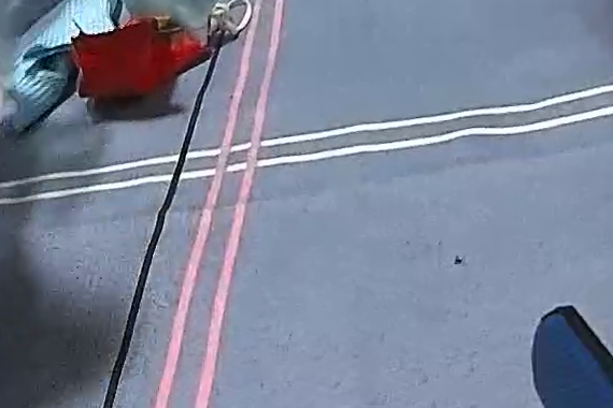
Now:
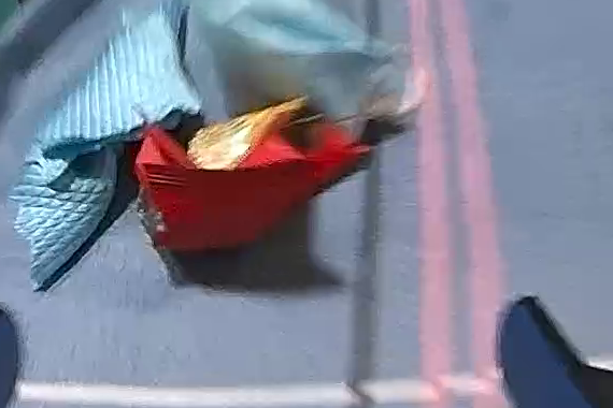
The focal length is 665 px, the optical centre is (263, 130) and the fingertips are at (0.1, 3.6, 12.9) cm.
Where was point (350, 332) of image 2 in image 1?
[184, 132]
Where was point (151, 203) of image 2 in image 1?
[80, 75]
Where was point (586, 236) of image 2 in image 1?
[326, 77]
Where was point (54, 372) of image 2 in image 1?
[19, 171]
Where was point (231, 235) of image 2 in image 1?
[123, 87]
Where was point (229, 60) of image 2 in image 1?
out of view
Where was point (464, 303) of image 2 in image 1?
[251, 113]
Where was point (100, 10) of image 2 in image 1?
out of view
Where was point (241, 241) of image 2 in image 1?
[130, 92]
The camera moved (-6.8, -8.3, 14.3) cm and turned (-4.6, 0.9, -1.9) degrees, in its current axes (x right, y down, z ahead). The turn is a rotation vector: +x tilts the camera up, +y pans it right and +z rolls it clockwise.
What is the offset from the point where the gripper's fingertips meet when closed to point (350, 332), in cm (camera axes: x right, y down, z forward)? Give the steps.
Match in image 1: (184, 132)
Lens distortion: small
Without the rotation = (184, 132) rotated by (4.6, -0.9, 1.9) degrees = (174, 76)
Shift in y = 76 − 332 = -256 px
Pixels from centre = 76 − 130 = -54 px
Depth = (focal length × move down − pixels from centre × move ahead) ÷ shift = (665 × (-8.3) − (-54) × 14.3) ÷ (-256) = (-5519.5 − (-772.2)) ÷ (-256) = -4747.3 ÷ (-256) = 18.5 cm
Right of the camera ≈ 2.5 cm
Down from the camera ≈ 5.9 cm
From the fingertips = (right, down, depth) − fingertips = (2.5, 5.9, 18.5) − (0.1, 3.6, 12.9) = (2.4, 2.3, 5.6) cm
Between the fingers? no
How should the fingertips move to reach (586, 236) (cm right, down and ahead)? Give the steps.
Match in image 1: (326, 77)
Lens distortion: too large to triangulate
Depth by eye ≈ 17.9 cm
Right of the camera ≈ 9.6 cm
Down from the camera ≈ 3.2 cm
From the fingertips = (right, down, depth) − fingertips = (9.6, 3.2, 17.9) − (0.1, 3.6, 12.9) = (9.5, -0.4, 5.0) cm
Between the fingers? no
